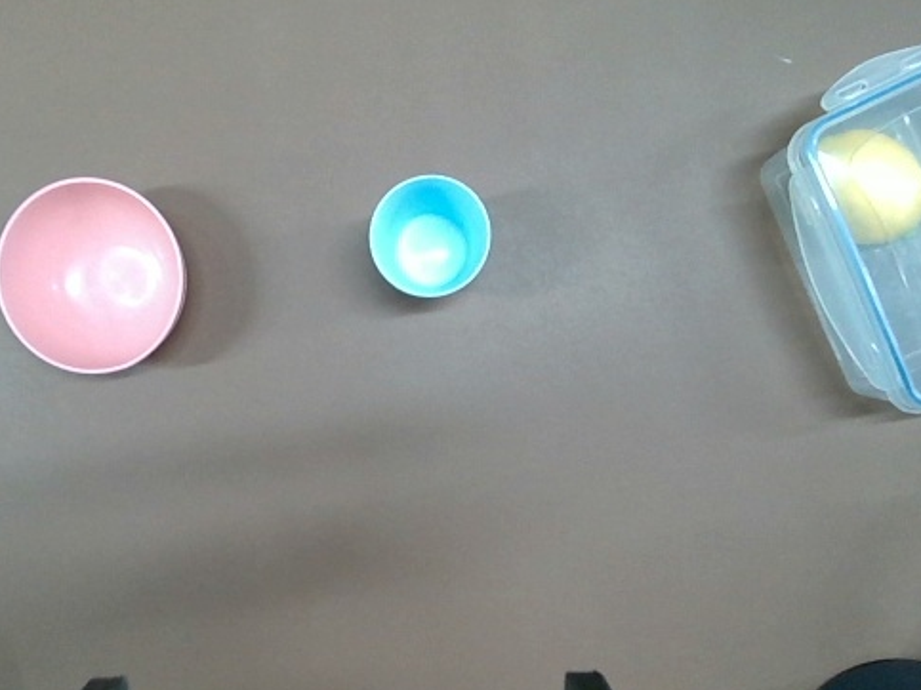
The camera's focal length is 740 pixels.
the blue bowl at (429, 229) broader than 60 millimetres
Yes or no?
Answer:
yes
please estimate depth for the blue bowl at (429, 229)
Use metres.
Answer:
0.536
